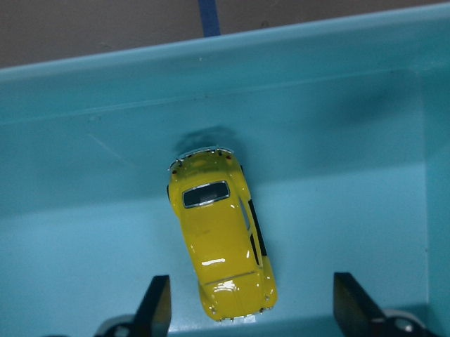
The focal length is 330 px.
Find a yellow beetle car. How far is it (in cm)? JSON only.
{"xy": [219, 241], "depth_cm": 17.9}
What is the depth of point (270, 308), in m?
0.200
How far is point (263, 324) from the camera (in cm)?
22.3
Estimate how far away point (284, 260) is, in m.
0.215
